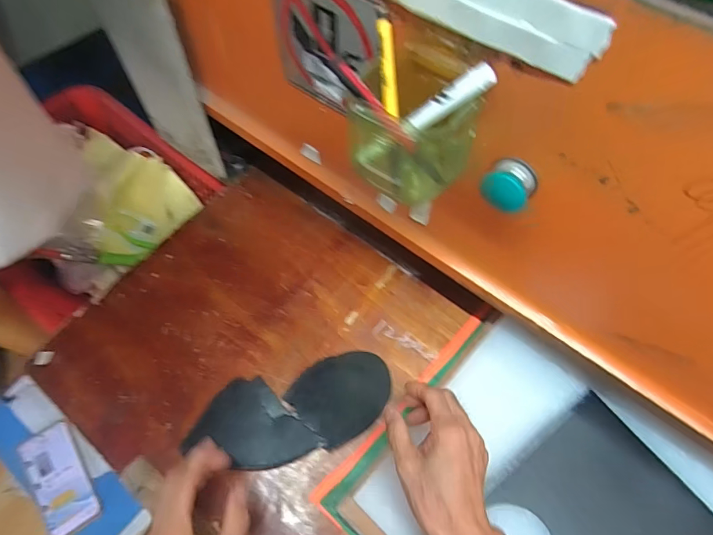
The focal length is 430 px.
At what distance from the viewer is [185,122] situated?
25.77 inches

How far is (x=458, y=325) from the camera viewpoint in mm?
592

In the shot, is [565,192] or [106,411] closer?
[565,192]

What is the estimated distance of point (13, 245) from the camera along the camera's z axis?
1.197 feet

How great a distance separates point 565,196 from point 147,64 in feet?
1.85

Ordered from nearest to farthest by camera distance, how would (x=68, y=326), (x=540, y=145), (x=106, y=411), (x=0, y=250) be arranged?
1. (x=540, y=145)
2. (x=0, y=250)
3. (x=106, y=411)
4. (x=68, y=326)

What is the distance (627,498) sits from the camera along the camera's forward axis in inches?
18.20

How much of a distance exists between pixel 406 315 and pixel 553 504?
0.27 meters

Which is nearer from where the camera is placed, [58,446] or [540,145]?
[540,145]

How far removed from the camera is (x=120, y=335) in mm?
568

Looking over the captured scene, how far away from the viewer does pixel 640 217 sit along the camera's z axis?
30.8 cm

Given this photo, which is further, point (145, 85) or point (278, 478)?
point (145, 85)

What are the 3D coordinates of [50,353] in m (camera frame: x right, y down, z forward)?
(-0.400, 0.113, 0.560)

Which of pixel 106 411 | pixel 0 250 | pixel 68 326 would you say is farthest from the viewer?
pixel 68 326

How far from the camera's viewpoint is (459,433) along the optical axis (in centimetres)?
37.1

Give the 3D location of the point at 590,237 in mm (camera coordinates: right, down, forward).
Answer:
(196, -25, 359)

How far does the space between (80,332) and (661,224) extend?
0.65 meters

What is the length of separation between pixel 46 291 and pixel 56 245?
0.266ft

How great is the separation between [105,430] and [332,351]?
0.933 ft

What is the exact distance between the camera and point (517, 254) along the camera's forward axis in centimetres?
43.6

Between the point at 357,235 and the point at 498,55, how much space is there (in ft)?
1.27

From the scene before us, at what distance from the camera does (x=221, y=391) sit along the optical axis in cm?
53.8

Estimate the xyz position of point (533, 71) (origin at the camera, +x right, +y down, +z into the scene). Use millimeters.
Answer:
(116, -129, 282)
